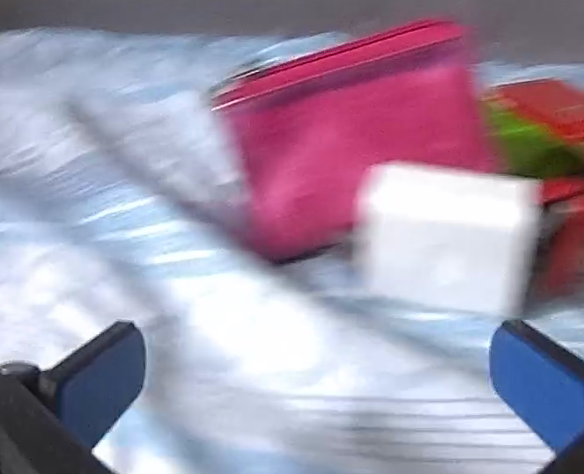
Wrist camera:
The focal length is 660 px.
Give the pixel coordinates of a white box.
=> (x=446, y=247)
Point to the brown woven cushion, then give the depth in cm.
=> I'd need a view that shows the brown woven cushion, and this one doesn't.
